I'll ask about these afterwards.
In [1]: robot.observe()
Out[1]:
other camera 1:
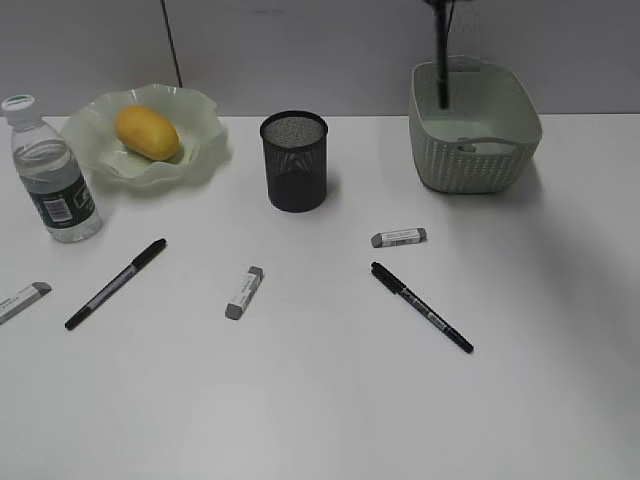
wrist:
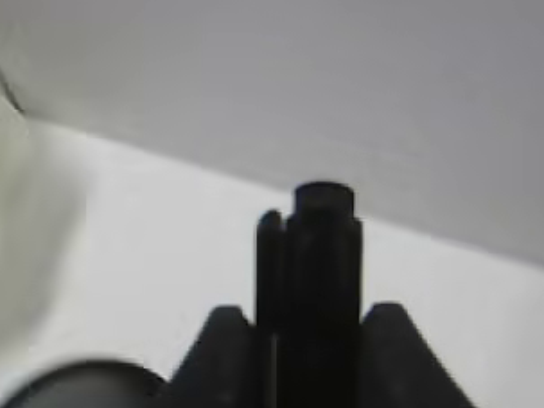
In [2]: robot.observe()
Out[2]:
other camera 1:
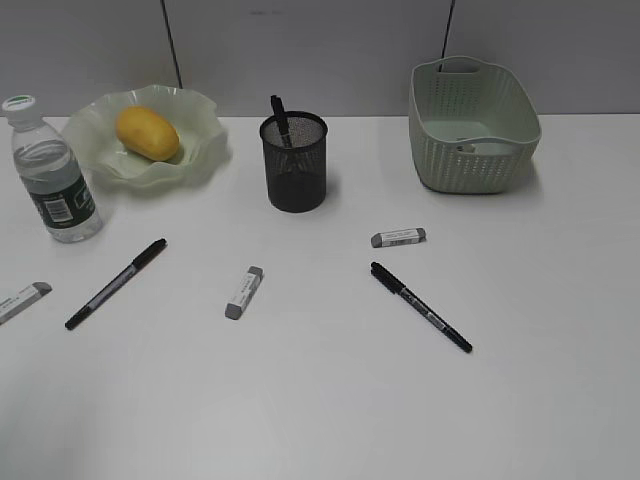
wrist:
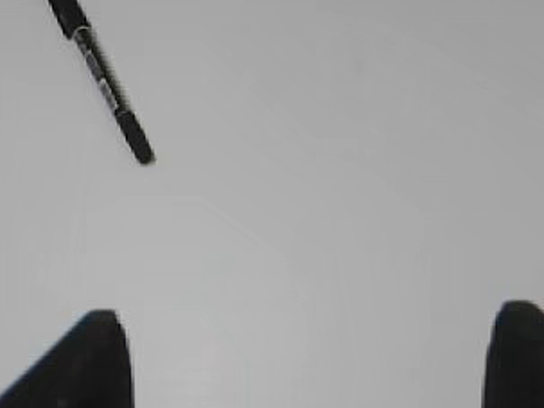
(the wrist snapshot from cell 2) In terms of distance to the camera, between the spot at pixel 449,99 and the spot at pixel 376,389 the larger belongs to the spot at pixel 449,99.
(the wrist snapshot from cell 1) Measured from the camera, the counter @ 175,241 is 44 centimeters away.
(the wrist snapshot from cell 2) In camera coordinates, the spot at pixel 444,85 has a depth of 43 centimeters.
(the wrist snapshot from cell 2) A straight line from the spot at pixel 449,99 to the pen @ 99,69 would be 17 centimeters long.
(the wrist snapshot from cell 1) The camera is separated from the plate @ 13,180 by 46 centimeters.
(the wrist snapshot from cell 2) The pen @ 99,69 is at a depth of 44 centimeters.
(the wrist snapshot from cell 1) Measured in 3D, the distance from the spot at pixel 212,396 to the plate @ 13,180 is 39 centimeters.
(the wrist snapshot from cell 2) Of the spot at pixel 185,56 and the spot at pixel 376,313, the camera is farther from the spot at pixel 185,56.
